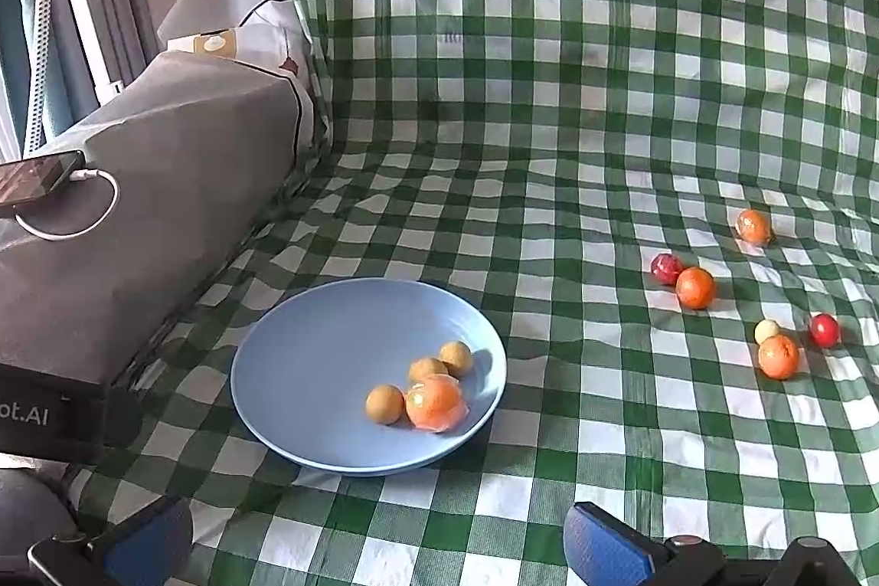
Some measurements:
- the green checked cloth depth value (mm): 601
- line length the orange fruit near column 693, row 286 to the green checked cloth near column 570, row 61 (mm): 345
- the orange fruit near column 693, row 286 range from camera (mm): 442
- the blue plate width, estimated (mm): 193
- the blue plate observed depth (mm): 428
